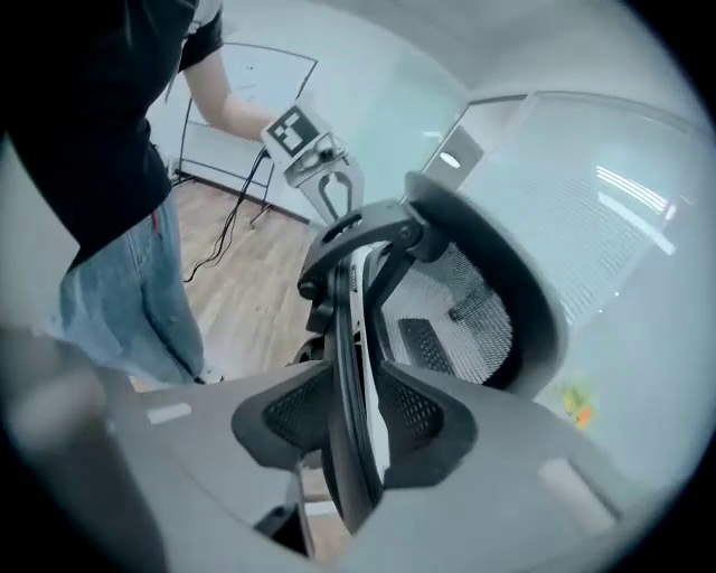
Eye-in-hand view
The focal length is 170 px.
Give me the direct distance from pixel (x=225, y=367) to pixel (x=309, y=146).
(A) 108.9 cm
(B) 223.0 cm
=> (A)
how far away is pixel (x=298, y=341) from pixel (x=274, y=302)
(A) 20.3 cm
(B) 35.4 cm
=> (B)
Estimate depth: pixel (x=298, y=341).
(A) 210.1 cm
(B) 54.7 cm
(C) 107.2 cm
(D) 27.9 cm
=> (C)
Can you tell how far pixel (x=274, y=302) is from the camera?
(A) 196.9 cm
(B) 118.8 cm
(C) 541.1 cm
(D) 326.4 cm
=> (B)
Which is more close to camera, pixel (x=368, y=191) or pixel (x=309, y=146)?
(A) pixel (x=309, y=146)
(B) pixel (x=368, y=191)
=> (A)
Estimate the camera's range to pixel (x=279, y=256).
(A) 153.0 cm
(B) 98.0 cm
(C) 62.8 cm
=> (A)
